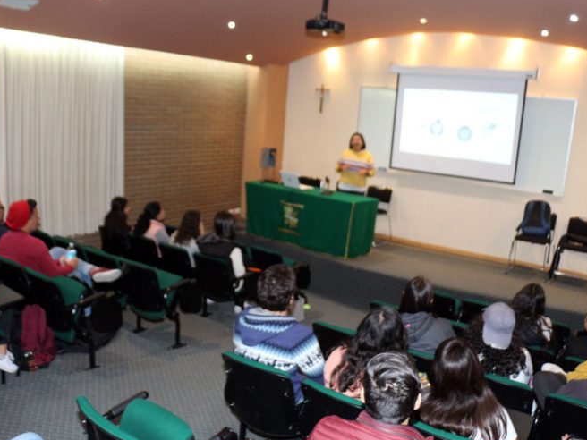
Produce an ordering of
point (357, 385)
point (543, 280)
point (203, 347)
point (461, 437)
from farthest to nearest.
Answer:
point (543, 280), point (203, 347), point (357, 385), point (461, 437)

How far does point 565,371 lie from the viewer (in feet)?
13.3

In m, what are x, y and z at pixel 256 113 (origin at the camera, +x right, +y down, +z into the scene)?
(-0.67, -1.94, 10.58)

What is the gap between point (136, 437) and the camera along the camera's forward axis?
2.45 meters

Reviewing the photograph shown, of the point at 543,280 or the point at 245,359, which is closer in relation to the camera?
the point at 245,359

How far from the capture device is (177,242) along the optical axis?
6237 millimetres

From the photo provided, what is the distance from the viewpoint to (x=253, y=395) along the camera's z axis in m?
3.26

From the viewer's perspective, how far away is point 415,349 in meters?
3.87

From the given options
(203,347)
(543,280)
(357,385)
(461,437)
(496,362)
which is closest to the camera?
(461,437)

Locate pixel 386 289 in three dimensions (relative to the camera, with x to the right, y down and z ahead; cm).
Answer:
(113, 85, 715)

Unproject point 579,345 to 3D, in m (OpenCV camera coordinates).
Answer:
(2.04, 0.90, 4.15)

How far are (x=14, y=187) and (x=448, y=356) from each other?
664 cm

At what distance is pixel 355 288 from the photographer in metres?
7.27

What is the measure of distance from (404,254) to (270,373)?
18.5 ft

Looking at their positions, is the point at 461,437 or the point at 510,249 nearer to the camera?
the point at 461,437

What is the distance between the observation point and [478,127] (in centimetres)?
847

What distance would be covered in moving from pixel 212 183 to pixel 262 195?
2.45 metres

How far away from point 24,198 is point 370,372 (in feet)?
22.2

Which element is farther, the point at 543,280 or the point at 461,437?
the point at 543,280

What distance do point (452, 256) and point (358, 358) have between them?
20.0 ft

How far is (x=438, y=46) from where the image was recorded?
8738mm

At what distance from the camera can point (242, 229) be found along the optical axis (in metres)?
8.98

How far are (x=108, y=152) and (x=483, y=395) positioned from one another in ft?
23.9
